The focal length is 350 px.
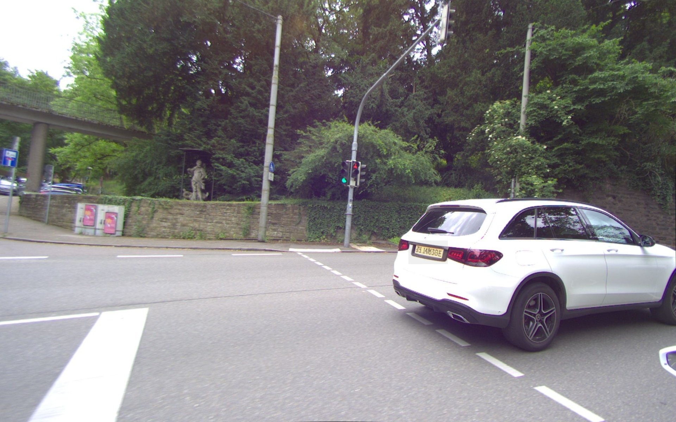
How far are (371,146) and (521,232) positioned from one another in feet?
37.5

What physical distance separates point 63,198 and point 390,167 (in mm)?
16064

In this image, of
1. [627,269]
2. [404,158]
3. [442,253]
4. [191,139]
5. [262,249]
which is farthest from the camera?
[191,139]

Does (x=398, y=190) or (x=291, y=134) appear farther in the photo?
(x=291, y=134)

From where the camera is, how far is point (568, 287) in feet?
13.1

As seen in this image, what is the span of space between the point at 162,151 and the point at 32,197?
7259 millimetres

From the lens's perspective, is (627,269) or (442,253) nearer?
(442,253)

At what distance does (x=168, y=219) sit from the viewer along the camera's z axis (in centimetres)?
1500

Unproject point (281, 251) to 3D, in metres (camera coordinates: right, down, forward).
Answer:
(-1.85, 1.14, 10.79)

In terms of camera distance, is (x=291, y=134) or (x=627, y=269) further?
(x=291, y=134)

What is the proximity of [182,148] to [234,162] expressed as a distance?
3.97 meters

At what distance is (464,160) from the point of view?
2228 cm

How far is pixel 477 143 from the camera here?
17.9 m

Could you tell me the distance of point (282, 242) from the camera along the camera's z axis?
42.4 ft

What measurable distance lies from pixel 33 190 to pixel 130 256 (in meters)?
18.2

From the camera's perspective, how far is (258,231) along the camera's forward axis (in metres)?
13.8

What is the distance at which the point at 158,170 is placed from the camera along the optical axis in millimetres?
20304

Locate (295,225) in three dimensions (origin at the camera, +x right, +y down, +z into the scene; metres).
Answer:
(-1.94, 0.50, 15.02)

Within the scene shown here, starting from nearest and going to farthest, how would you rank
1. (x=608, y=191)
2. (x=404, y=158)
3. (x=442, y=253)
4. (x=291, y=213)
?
(x=442, y=253) < (x=404, y=158) < (x=291, y=213) < (x=608, y=191)

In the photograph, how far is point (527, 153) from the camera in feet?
50.8

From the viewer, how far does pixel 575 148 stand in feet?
50.9

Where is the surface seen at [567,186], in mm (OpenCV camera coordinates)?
(10471, -1187, 16018)

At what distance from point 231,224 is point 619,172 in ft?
59.0
